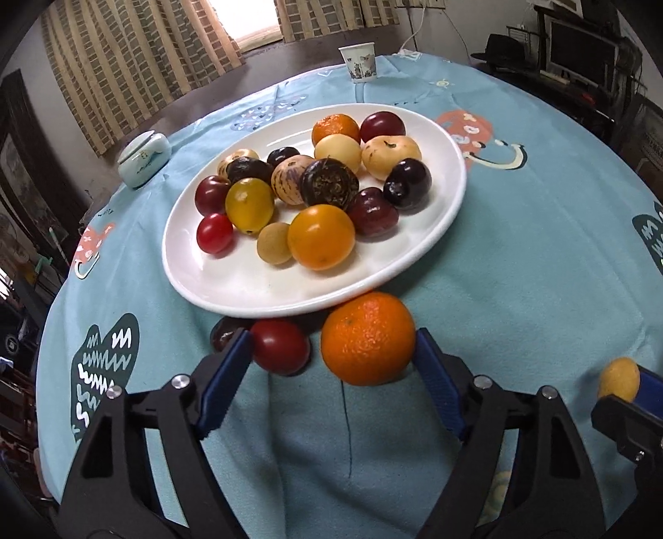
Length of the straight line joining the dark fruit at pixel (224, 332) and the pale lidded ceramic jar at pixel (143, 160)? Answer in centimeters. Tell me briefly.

Looks like 47.7 cm.

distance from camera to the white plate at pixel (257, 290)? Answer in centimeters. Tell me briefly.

15.9 cm from the camera.

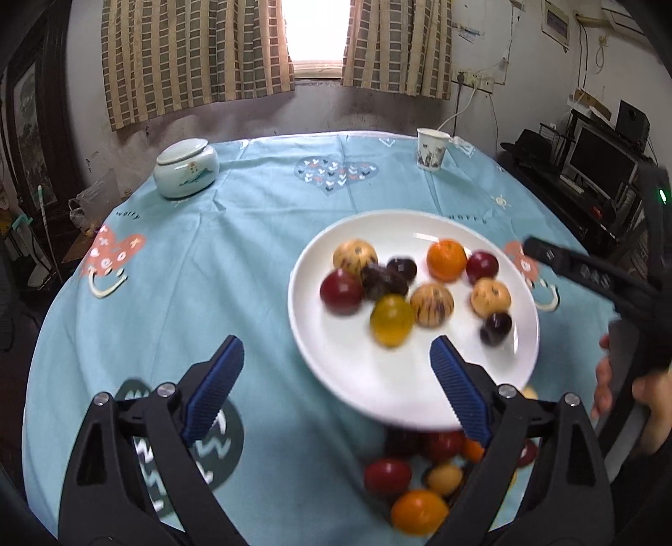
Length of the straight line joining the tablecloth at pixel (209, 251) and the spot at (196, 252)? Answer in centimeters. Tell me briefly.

Looks like 2.1 cm.

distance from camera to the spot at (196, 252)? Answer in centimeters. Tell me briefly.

30.6 cm from the camera.

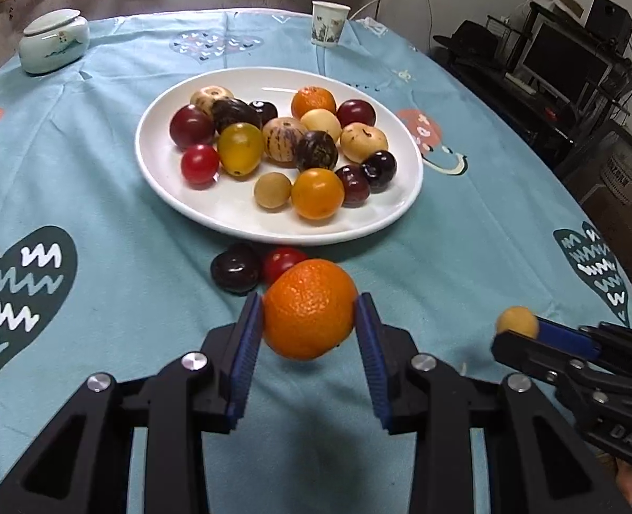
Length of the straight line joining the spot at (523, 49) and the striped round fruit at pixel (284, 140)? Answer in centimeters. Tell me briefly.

Looks like 163.2 cm.

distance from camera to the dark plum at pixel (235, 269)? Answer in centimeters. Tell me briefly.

19.2 cm from the camera.

